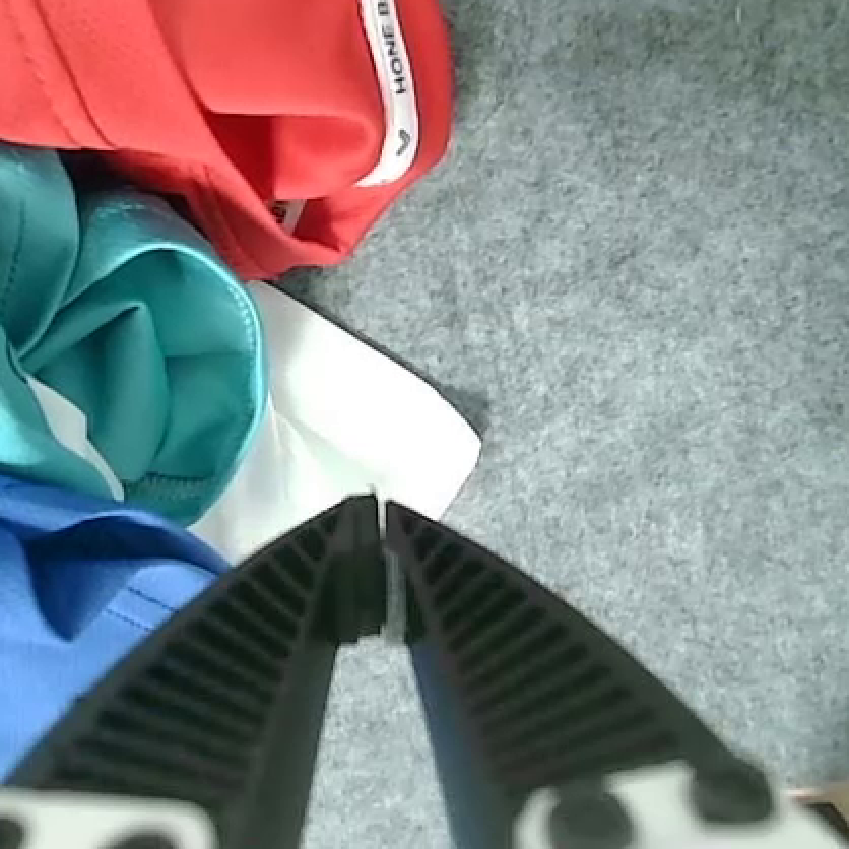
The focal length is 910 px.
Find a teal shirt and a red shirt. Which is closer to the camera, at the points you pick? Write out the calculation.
Teal shirt: pixel (47, 309), depth ≈ 17.6 cm
Red shirt: pixel (228, 31), depth ≈ 15.5 cm
Compare the depths: 15.5 < 17.6
Closer to the camera: red shirt
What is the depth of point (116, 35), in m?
0.14
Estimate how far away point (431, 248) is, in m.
0.23
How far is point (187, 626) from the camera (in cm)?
10.0
